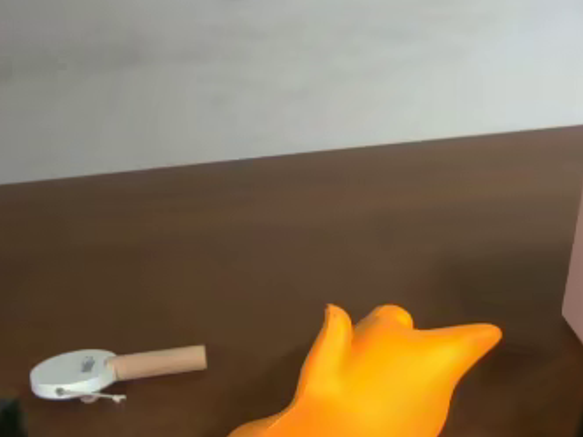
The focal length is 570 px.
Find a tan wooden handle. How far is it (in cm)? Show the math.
Position in the image: (178, 360)
Endpoints: (113, 368), (204, 357)
Size in pixels = √((204 - 113)² + (368 - 357)²) = 92 px
Real size ≈ 5.3 cm
Depth = focal length × real size / size in pixels = 570 × 5.3 / 92 = 32.8 cm
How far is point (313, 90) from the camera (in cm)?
58.9
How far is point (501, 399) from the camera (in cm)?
30.8
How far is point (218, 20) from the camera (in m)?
0.551
